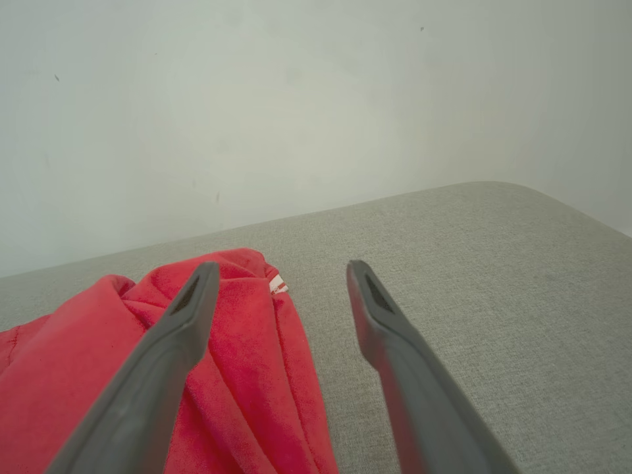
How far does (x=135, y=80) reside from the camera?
0.452m

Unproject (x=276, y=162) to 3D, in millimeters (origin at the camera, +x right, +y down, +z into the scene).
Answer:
(-66, -122, 532)

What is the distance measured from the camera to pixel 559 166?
586mm

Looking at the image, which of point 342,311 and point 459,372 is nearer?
point 459,372

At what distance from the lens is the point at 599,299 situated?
0.766 feet

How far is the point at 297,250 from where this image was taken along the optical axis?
33.5 centimetres

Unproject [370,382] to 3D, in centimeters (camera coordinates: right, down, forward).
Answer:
(3.2, 8.7, 19.6)

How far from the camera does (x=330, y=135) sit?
1.712 feet

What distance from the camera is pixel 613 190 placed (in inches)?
24.39

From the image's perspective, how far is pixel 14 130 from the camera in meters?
0.458

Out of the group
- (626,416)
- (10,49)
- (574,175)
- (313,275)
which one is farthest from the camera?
(574,175)

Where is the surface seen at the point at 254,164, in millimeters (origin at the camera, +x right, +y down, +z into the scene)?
(-102, -120, 528)

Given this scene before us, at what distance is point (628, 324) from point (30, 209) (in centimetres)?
76.5

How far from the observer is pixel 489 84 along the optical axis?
20.15 inches

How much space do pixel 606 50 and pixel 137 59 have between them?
0.710 meters

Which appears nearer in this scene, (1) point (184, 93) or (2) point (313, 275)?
(2) point (313, 275)

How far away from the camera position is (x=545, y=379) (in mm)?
187

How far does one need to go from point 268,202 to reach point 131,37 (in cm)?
31.3

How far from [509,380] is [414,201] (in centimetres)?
25.9

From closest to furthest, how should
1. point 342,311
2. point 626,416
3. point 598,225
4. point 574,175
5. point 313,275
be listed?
point 626,416 → point 342,311 → point 313,275 → point 598,225 → point 574,175

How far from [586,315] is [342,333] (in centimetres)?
16.3

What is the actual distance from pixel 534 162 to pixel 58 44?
77.2 centimetres

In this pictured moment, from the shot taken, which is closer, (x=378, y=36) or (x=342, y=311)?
(x=342, y=311)
